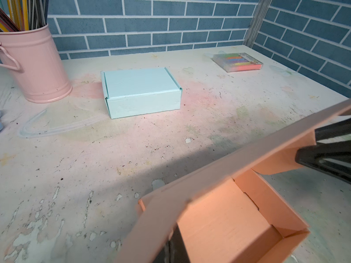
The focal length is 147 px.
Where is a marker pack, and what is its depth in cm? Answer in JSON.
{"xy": [238, 62], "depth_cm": 50.3}
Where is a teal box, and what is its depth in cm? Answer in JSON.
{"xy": [140, 86], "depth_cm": 30.1}
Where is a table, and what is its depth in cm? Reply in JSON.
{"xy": [122, 159], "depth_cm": 24.0}
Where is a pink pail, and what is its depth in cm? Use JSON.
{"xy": [38, 68], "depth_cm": 27.1}
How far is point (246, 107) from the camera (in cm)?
36.4
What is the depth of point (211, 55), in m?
0.567
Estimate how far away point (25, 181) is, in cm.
20.6
